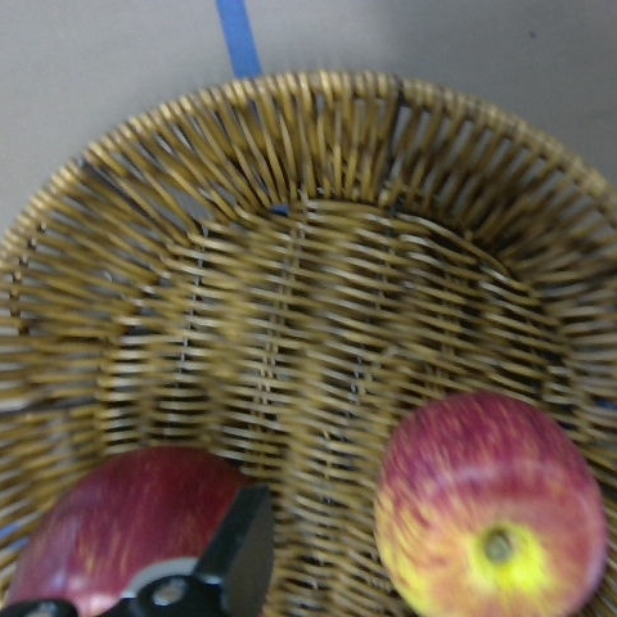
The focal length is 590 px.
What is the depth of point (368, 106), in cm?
17.5
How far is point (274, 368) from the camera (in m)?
0.217
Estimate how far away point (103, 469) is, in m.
0.175
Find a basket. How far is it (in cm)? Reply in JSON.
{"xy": [361, 116], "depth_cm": 18.0}
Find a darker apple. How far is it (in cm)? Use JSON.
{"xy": [120, 539], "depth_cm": 15.5}
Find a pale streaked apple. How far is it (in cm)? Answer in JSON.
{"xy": [490, 521], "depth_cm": 16.2}
